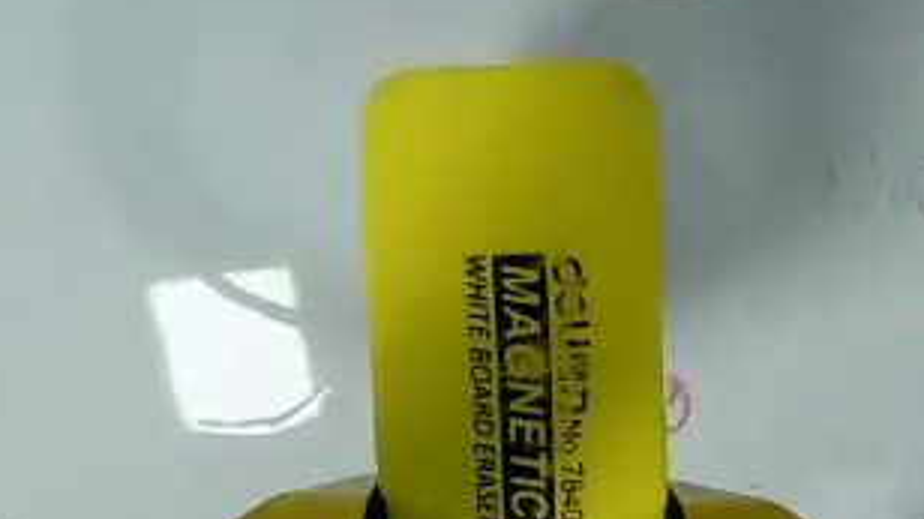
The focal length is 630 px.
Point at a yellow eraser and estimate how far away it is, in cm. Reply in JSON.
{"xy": [514, 214], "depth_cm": 9.0}
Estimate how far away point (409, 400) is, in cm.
8.6
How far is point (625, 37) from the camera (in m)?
0.204
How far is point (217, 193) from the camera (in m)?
0.197
